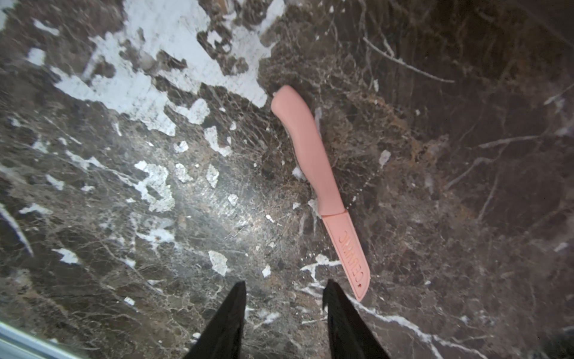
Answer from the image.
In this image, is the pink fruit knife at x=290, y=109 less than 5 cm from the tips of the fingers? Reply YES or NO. NO
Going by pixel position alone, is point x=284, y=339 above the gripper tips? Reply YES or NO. NO
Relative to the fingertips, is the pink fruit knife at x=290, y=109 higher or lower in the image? higher
